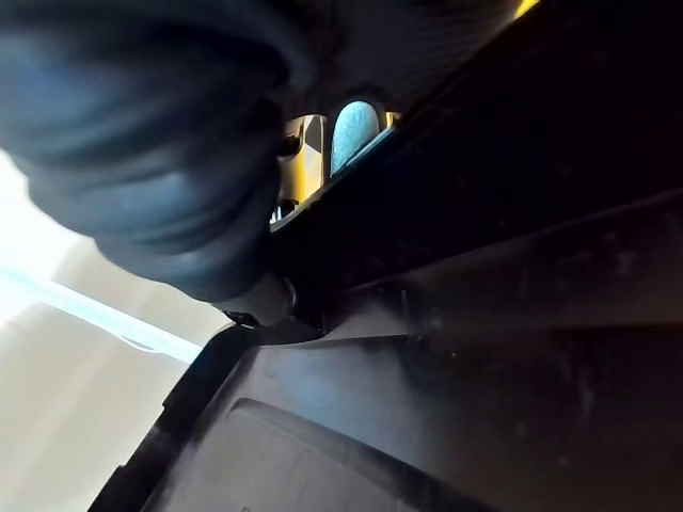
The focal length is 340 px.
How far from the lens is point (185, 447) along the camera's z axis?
0.155 m

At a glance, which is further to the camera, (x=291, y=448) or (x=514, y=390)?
(x=291, y=448)

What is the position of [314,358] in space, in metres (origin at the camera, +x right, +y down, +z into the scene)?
(-0.004, 0.028, 0.110)

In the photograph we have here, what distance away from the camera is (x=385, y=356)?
85mm

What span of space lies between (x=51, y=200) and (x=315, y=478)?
0.304 ft

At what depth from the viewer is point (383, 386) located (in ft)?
0.267

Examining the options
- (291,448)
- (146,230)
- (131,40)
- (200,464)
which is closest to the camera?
(131,40)

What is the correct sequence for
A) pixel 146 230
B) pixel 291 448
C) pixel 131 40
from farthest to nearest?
1. pixel 291 448
2. pixel 146 230
3. pixel 131 40

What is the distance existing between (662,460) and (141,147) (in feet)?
0.274

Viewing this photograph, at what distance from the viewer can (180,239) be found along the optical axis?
0.230 feet

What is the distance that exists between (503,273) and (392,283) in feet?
0.103

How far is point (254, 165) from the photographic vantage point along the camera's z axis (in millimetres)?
67

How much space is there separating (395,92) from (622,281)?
5.9 cm

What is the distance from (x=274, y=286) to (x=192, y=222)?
0.037m

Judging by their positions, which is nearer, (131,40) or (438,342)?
(131,40)

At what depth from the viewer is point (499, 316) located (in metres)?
0.065

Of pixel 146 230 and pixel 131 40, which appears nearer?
pixel 131 40

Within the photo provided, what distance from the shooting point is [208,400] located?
15.9 centimetres

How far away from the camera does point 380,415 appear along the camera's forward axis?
0.079 m

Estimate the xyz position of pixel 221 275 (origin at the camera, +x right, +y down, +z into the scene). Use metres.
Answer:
(-0.025, 0.001, 0.080)

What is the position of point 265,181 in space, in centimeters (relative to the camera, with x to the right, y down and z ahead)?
(-1.3, -2.0, 7.4)

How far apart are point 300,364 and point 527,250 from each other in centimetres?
7.8

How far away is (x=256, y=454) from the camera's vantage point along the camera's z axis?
121mm
